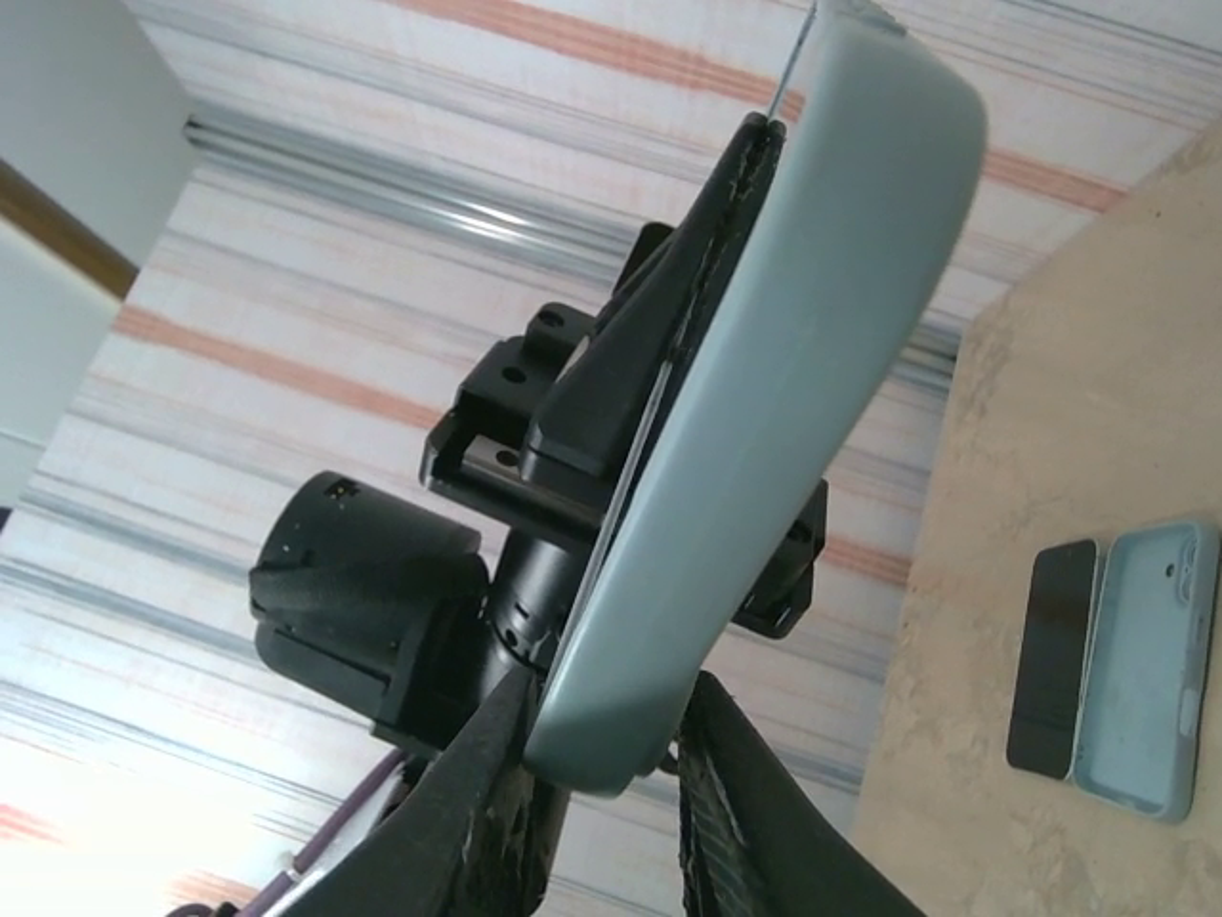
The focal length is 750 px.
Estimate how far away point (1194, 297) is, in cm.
45.8
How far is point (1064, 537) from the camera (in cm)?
51.2
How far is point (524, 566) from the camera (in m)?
0.22
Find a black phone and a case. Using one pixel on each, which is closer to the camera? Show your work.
Black phone: at (1058, 602), depth: about 48.1 cm
Case: at (1135, 759), depth: about 38.5 cm
Depths: 38.5 < 48.1
Answer: case
